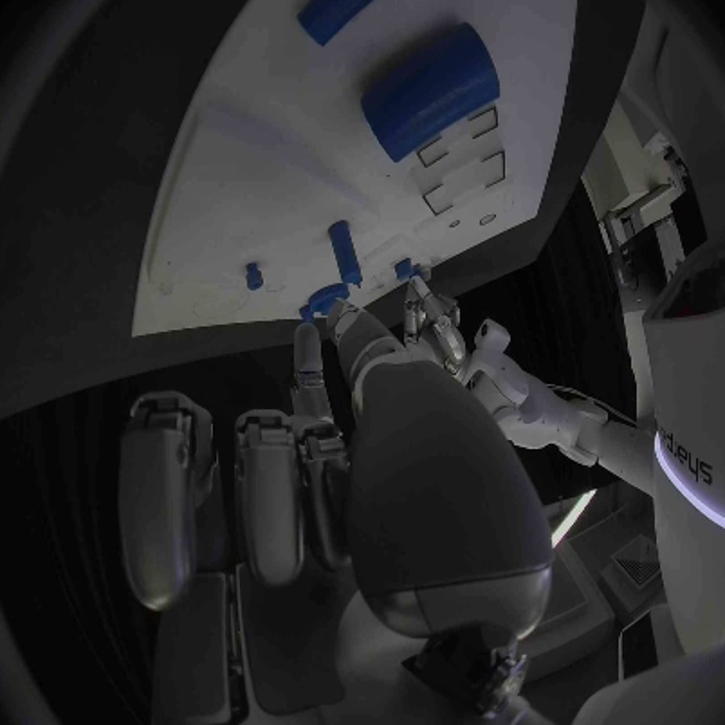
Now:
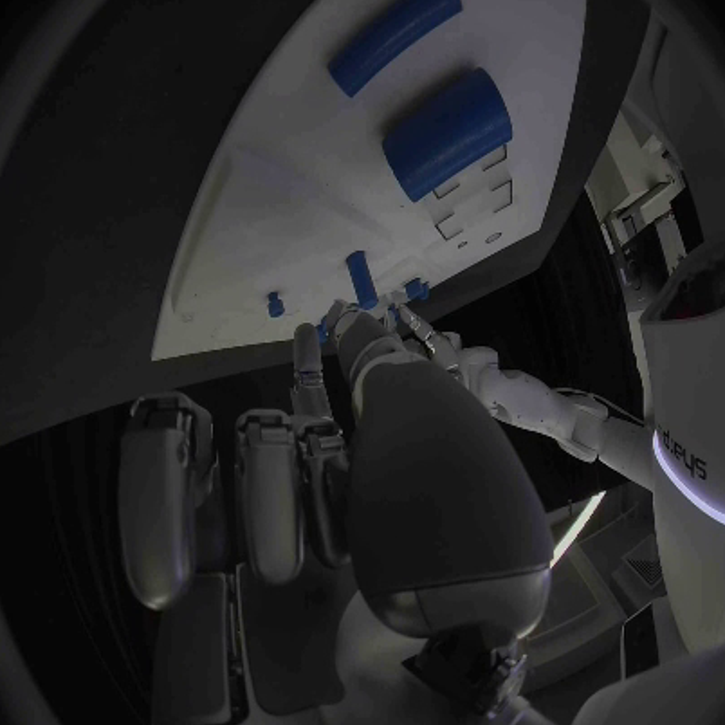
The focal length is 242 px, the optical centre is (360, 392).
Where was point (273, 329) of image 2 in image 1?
[256, 306]
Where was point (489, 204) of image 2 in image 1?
[481, 177]
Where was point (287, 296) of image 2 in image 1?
[267, 268]
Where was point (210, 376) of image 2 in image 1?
[194, 356]
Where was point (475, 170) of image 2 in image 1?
[464, 136]
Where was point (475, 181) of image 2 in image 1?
[464, 148]
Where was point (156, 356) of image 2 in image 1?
[135, 332]
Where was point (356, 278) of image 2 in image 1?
[338, 250]
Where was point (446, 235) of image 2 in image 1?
[435, 209]
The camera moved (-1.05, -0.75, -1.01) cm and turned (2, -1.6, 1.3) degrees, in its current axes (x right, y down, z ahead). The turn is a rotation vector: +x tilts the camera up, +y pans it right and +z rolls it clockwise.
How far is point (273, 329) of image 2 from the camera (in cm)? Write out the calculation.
In image 1: (256, 306)
Lens distortion: too large to triangulate
Depth ~ 29.5 cm
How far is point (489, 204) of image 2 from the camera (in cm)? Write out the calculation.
In image 1: (481, 177)
Lens distortion: too large to triangulate
Depth ~ 15.9 cm
